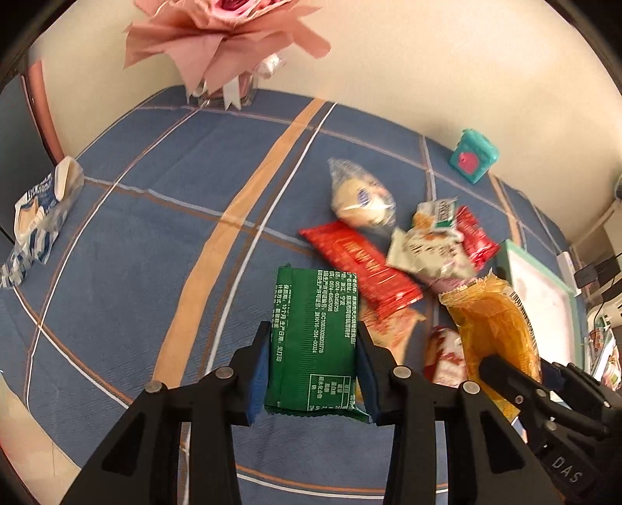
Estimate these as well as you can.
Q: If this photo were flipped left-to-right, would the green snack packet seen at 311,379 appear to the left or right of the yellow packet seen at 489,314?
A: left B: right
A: B
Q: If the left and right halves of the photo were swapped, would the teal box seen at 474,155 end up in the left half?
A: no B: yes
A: B
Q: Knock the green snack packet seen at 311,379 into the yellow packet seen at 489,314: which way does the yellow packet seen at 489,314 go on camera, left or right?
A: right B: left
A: A
